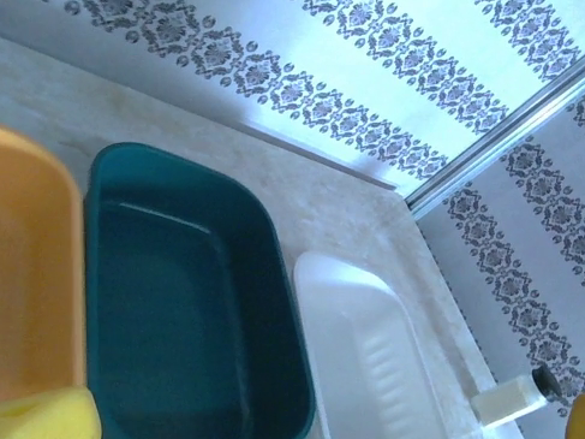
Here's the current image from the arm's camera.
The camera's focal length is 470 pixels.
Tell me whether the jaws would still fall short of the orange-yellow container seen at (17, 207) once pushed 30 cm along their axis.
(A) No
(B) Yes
A
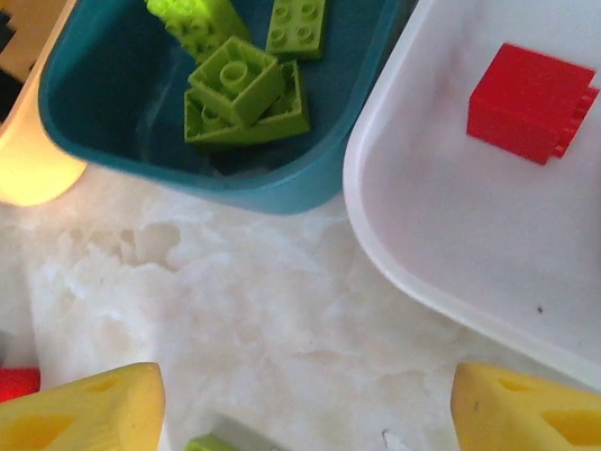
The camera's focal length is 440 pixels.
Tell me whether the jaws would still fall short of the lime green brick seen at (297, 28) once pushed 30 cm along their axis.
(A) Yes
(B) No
B
